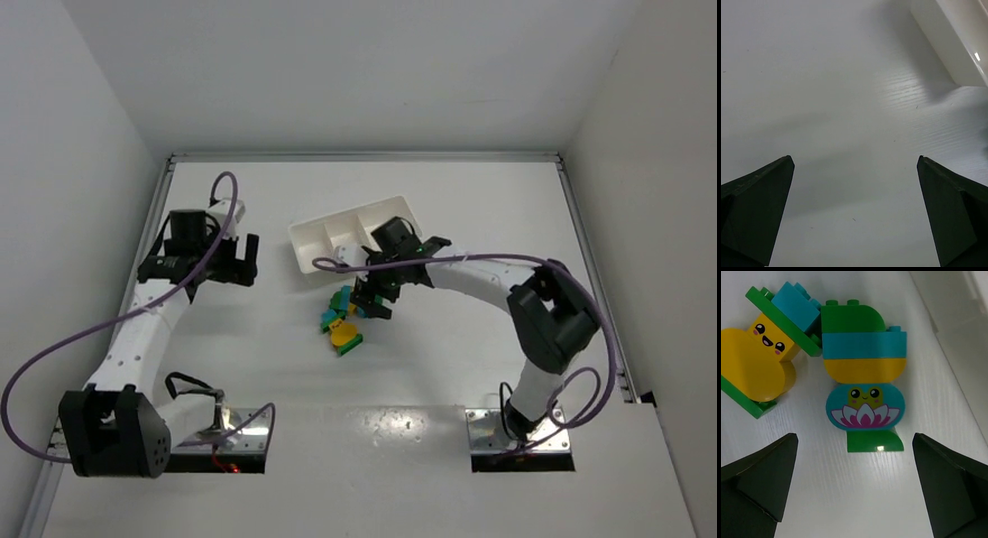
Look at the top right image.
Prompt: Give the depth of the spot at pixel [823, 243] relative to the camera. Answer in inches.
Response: 12.4 inches

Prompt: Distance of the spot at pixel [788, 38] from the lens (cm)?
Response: 28.2 centimetres

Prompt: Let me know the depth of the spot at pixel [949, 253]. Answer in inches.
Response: 3.7 inches

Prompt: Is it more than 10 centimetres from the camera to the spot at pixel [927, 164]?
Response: yes

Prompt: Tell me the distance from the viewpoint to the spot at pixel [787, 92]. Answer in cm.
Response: 29.1 centimetres

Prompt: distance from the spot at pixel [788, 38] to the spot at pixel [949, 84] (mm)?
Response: 218 millimetres

